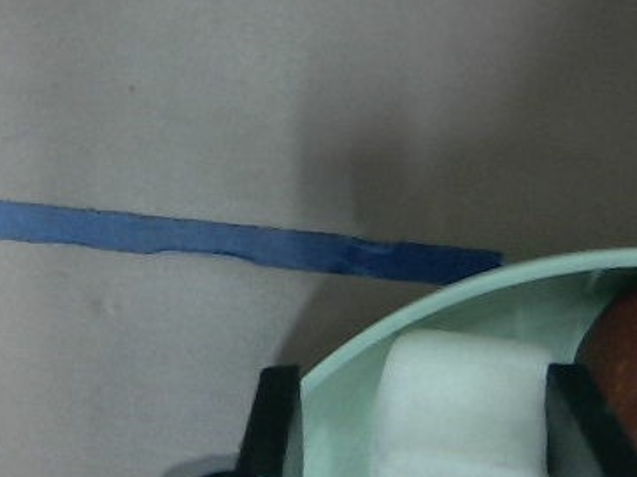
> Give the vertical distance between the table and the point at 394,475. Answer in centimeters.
Measured up from the table, the point at 394,475 is at 5.1 cm.
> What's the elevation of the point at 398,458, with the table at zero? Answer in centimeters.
Relative to the table, the height of the point at 398,458 is 5.1 cm.
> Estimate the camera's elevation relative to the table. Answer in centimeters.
The camera is 17.7 cm above the table.
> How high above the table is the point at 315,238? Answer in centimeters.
Measured up from the table, the point at 315,238 is at 0.0 cm.
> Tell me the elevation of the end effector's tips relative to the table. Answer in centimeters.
The tool tip's height over the table is 3.7 cm.
